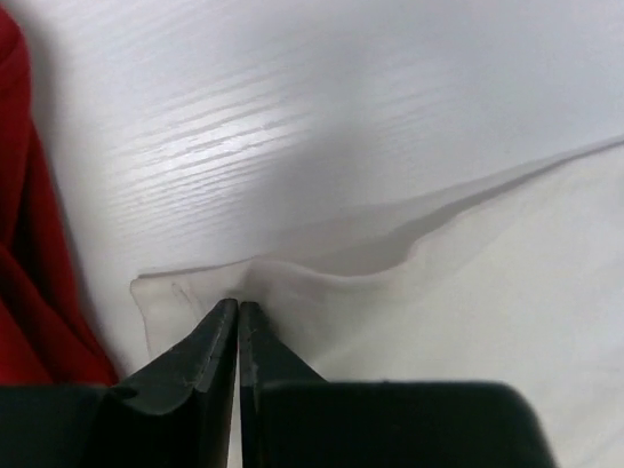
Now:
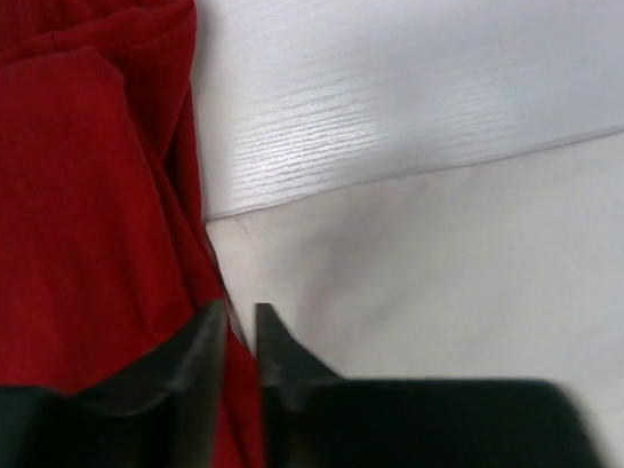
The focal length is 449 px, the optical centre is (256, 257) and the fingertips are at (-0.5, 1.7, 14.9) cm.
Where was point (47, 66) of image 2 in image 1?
out of view
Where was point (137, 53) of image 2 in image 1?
out of view
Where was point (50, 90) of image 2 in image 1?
out of view
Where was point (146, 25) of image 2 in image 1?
out of view
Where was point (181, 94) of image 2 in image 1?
[19, 156]
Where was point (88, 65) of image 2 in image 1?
out of view
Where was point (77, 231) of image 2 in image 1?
out of view
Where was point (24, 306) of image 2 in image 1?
out of view
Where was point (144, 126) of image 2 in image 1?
out of view
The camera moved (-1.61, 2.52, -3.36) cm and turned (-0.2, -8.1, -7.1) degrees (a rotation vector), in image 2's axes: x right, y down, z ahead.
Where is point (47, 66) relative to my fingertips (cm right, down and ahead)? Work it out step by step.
In image 1: out of view, so can't triangulate
Depth by eye ≈ 13.9 cm
Right of the camera ≈ -6.6 cm
Down from the camera ≈ -6.0 cm
From the fingertips = (right, down, depth) − fingertips = (-6.6, -6.0, 13.9) − (-0.5, 1.7, 14.9) = (-6.1, -7.7, -1.0) cm
Between the fingers? no
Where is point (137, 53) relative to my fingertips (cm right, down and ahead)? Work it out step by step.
In image 1: out of view, so can't triangulate
Depth by eye ≈ 15.1 cm
Right of the camera = (x − centre x) × depth ÷ focal length = (137 − 256) × 15.1 ÷ 449 = -4.0 cm
Down from the camera = (y − centre y) × depth ÷ focal length = (53 − 257) × 15.1 ÷ 449 = -6.9 cm
From the fingertips = (right, down, depth) − fingertips = (-4.0, -6.9, 15.1) − (-0.5, 1.7, 14.9) = (-3.5, -8.6, 0.2) cm
Between the fingers? no
